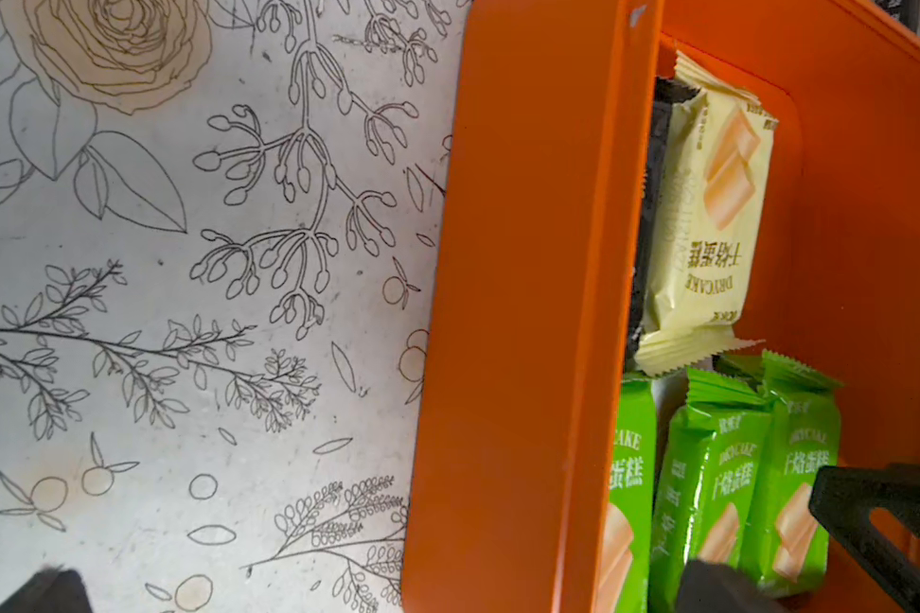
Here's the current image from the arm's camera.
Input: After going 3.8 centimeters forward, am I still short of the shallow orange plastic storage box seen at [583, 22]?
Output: yes
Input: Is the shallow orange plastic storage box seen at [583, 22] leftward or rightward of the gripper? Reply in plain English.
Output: Compared with the jaws, the shallow orange plastic storage box seen at [583, 22] is off to the right.
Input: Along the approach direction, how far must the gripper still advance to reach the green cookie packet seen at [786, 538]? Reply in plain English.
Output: Only counting the approach direction, the green cookie packet seen at [786, 538] is forward of the fingertip plane by 8.9 centimeters.
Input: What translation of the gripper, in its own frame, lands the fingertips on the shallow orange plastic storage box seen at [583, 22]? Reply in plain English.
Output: Using the gripper's own axes, the move from the fingertips to the shallow orange plastic storage box seen at [583, 22] is 4.8 centimeters to the right, 6.3 centimeters up and 8.5 centimeters forward.
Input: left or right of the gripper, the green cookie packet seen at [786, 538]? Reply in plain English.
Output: Relative to the end effector, the green cookie packet seen at [786, 538] falls on the right.
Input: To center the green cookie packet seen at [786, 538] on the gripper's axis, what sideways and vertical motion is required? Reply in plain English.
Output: To center the green cookie packet seen at [786, 538] on the tool axis, the gripper moves 14.4 centimeters to the right and 10.0 centimeters down.
